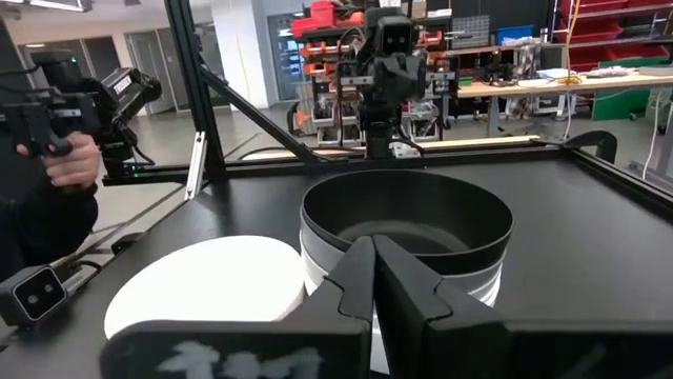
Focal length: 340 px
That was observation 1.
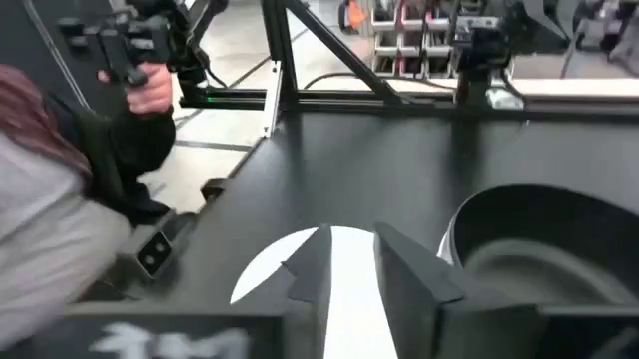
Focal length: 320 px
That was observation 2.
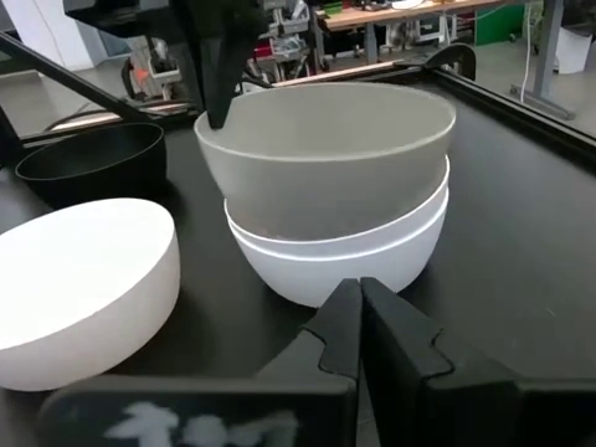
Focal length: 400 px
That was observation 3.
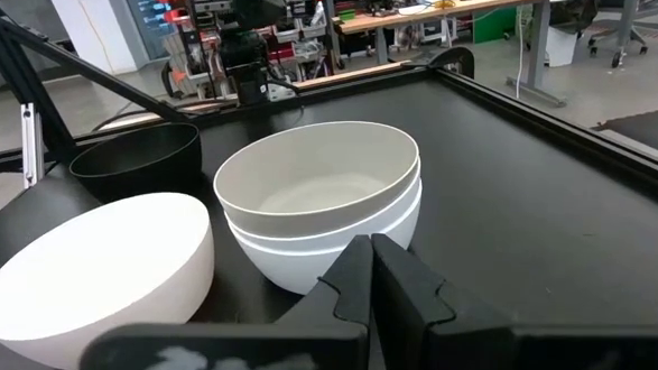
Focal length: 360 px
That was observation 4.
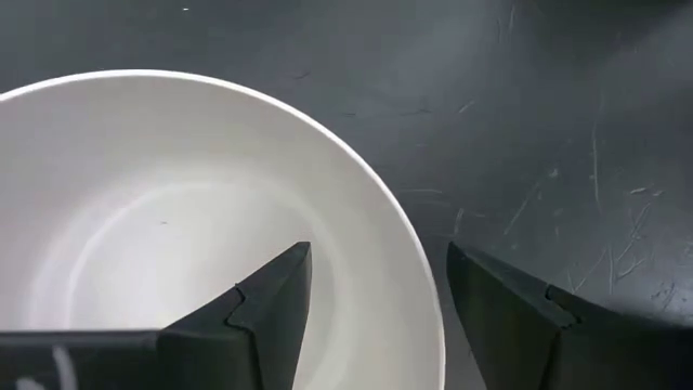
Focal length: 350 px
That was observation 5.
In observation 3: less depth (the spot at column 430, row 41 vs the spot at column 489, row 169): The spot at column 489, row 169.
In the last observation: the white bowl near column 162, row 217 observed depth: 14 centimeters.
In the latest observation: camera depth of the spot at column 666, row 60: 19 centimeters.
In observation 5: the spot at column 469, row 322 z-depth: 9 centimeters.
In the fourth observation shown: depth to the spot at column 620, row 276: 25 centimeters.
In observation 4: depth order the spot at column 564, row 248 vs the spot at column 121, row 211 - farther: The spot at column 121, row 211.
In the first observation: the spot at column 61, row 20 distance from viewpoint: 416 centimeters.
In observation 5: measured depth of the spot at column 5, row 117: 10 centimeters.
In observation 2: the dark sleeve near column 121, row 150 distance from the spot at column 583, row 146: 70 centimeters.
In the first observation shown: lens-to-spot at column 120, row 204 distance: 288 centimeters.
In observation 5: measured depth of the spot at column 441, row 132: 17 centimeters.
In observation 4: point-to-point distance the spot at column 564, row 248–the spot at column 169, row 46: 276 centimeters.
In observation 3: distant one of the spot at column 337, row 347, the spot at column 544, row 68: The spot at column 544, row 68.
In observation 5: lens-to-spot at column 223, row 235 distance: 15 centimeters.
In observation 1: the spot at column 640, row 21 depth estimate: 338 centimeters.
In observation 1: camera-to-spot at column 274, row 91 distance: 508 centimeters.
